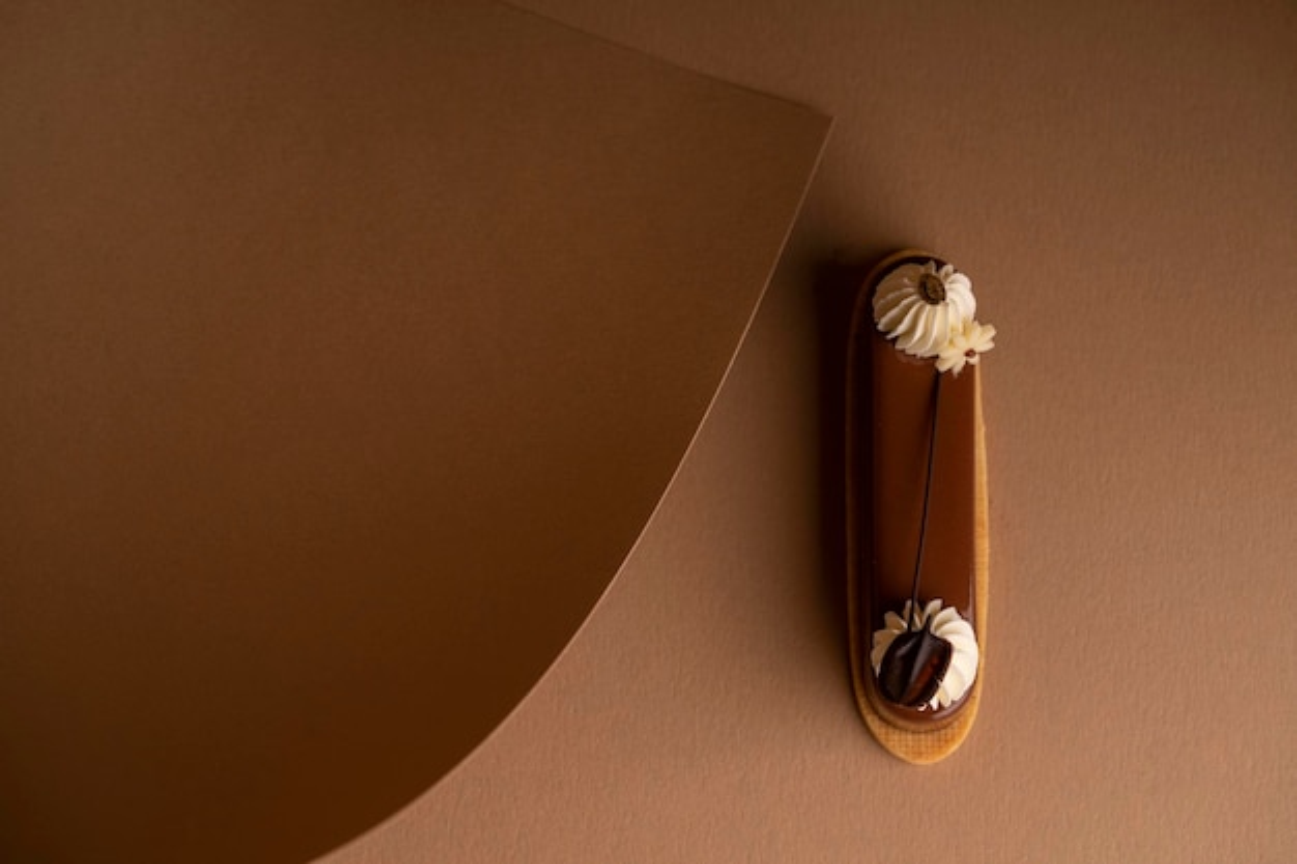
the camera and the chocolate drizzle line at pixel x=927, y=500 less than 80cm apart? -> yes
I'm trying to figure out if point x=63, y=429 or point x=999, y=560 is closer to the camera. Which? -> point x=63, y=429
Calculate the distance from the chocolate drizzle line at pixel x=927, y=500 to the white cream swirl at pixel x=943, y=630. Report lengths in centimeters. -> 3.5cm
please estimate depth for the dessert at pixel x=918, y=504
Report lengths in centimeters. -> 49.4cm
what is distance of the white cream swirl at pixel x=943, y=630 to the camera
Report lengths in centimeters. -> 48.6cm
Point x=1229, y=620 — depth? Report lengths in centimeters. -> 52.6cm
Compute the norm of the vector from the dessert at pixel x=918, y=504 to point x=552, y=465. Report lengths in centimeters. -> 10.7cm
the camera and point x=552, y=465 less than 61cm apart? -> yes
